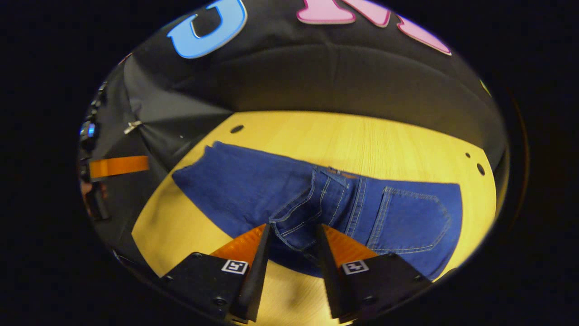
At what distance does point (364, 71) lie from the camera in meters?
0.225

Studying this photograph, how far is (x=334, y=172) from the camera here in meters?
0.234

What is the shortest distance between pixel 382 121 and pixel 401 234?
1.148 ft

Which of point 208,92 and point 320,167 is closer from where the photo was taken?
point 320,167

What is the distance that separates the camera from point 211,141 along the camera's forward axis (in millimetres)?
452

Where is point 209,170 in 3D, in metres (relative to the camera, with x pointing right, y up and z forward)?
(-0.207, -0.013, 0.330)

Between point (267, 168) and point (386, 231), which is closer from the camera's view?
point (386, 231)

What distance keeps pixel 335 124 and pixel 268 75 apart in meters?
0.241

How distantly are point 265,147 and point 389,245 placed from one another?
34.5 cm

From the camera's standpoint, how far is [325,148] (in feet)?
1.026

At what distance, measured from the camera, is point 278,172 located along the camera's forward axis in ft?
0.877

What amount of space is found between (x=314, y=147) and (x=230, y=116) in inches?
17.34

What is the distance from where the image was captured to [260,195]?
0.246m

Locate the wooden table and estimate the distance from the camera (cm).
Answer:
[371,140], 30.0 cm

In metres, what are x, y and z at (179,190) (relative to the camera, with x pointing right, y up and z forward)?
(-0.315, -0.077, 0.317)

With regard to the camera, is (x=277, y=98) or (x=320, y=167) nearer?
(x=320, y=167)

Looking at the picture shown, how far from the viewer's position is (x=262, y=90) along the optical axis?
0.378m

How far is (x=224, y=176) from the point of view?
30.4cm
